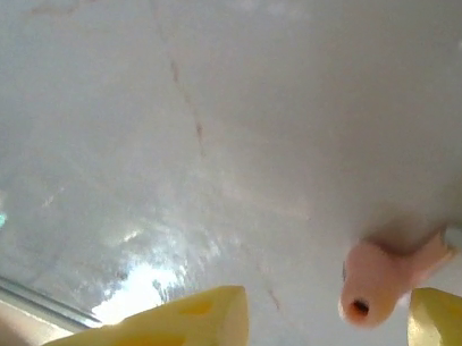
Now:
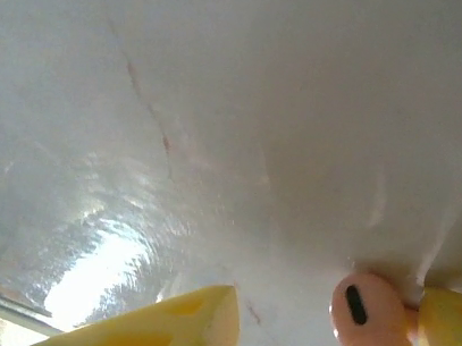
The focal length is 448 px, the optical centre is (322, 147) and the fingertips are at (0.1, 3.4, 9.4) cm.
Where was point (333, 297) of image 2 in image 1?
[343, 270]
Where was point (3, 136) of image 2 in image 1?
[59, 156]
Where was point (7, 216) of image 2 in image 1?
[59, 230]
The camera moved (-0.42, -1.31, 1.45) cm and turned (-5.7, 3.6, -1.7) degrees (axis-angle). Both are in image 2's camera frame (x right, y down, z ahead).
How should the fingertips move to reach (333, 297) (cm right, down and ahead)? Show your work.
Same point in image 1: (343, 270)
Lens distortion: small
Corrected for the turn = (343, 270) rotated by (5.7, -3.6, 1.7) degrees = (312, 223)
Disparity in y = 223 - 297 = -74 px
Pixels from centre = 223 - 147 = 76 px
Depth = (focal length * move down - pixels from centre * move ahead) / disparity = (448 * (-1.31) - 76 * 1.45) / (-74) = (-586.88 - 110.2) / (-74) = -697.08 / (-74) = 9.4 cm
Right of the camera = (x - centre x) * depth / focal length = (333 - 322) * 9.4 / 448 = 0.2 cm
Down from the camera = (y - centre y) * depth / focal length = (297 - 147) * 9.4 / 448 = 3.1 cm
Offset = (right, down, depth) - fingertips = (0.2, 3.1, 9.4) - (0.1, 3.4, 9.4) = (0.1, -0.3, 0.0) cm
Between the fingers? yes
